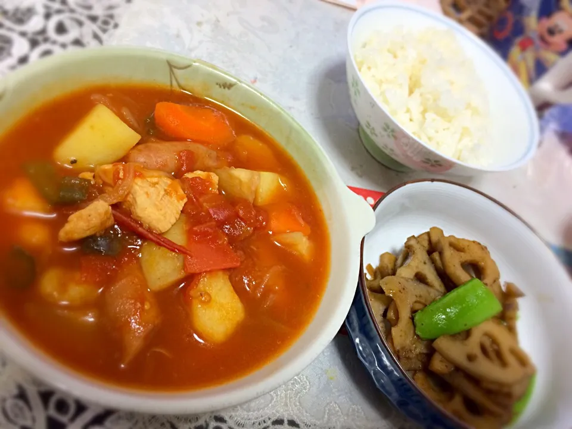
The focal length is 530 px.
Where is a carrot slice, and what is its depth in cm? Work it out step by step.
Position in the image: (193, 123)
Edge pixels: (155, 113), (235, 135)
Size in pixels = √((235 − 155)² + (135 − 113)²) = 83 px
Physical size ≈ 4.0 cm
Distance = focal length × physical size ÷ size in pixels = 530 × 4.0 ÷ 83 = 25.5 cm
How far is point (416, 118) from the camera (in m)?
0.30
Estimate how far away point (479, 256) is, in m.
0.29
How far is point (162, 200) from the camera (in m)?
0.22
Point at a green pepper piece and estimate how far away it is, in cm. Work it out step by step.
Position in the image: (457, 310)
Edge pixels: (415, 329), (494, 295)
Size in pixels = √((494 − 415)² + (329 − 295)²) = 86 px
Physical size ≈ 4.1 cm
Distance = focal length × physical size ÷ size in pixels = 530 × 4.1 ÷ 86 = 25.3 cm
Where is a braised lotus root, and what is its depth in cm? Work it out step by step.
Position in the image: (484, 363)
Edge pixels: (433, 341), (533, 366)
Size in pixels = √((533 − 433)² + (366 − 341)²) = 103 px
Physical size ≈ 4.9 cm
Distance = focal length × physical size ÷ size in pixels = 530 × 4.9 ÷ 103 = 25.2 cm
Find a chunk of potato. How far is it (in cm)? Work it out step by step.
Position in the image: (96, 140)
Edge pixels: (53, 158), (128, 127)
Size in pixels = √((128 − 53)² + (158 − 127)²) = 81 px
Physical size ≈ 3.6 cm
Distance = focal length × physical size ÷ size in pixels = 530 × 3.6 ÷ 81 = 23.6 cm
